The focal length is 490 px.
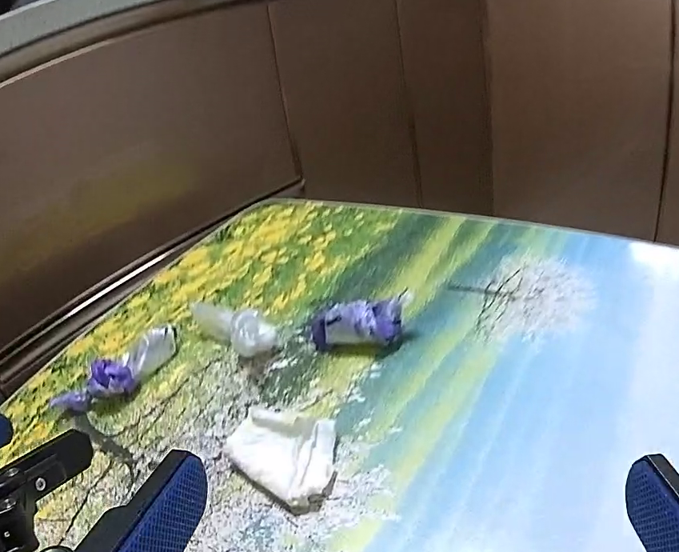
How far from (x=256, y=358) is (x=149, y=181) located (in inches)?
14.81

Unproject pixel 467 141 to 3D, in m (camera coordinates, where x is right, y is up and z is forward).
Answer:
(0.297, 0.326, 1.121)

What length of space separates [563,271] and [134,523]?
0.399 m

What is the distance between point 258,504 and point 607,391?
0.230 meters

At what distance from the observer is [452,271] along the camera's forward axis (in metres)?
0.433

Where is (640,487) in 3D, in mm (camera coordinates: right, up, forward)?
(66, -47, 88)

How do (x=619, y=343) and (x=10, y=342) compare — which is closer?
(x=619, y=343)

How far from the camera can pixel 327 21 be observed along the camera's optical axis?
75.5 centimetres

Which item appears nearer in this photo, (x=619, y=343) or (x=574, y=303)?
(x=619, y=343)

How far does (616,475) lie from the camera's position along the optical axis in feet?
0.737

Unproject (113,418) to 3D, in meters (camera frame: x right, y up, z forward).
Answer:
(-0.185, -0.109, 0.354)

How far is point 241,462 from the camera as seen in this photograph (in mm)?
280

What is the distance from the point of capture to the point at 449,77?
1.013 metres

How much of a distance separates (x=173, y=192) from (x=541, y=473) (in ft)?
1.957

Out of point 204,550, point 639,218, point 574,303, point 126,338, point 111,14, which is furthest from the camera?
point 639,218

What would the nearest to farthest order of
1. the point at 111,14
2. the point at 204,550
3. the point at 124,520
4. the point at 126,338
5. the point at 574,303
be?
1. the point at 124,520
2. the point at 204,550
3. the point at 574,303
4. the point at 126,338
5. the point at 111,14

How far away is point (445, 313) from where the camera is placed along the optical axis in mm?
384

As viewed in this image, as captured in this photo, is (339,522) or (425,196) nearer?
(339,522)

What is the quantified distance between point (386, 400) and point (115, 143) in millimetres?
497

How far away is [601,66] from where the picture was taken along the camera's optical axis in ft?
2.899

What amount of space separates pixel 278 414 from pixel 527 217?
43.04 inches

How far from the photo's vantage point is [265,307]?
0.444 m

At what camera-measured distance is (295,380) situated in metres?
0.352
